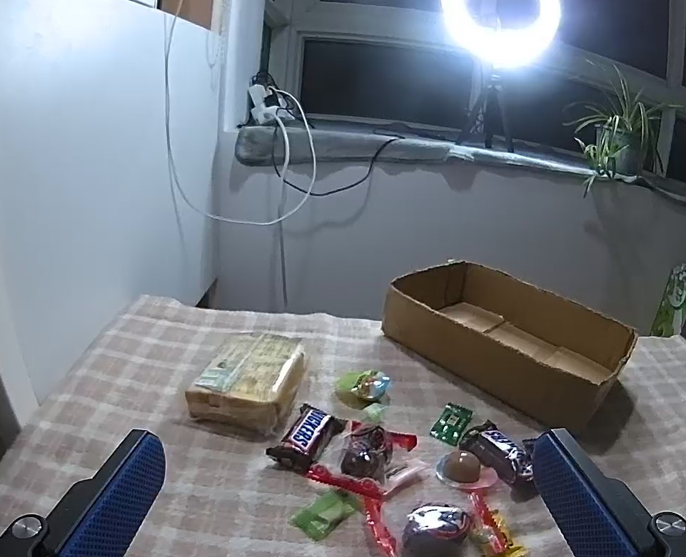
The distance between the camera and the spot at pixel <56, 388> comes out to 14 in.
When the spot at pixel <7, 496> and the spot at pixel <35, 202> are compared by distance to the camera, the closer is the spot at pixel <7, 496>.
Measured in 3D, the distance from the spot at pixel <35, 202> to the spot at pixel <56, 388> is 7 in.
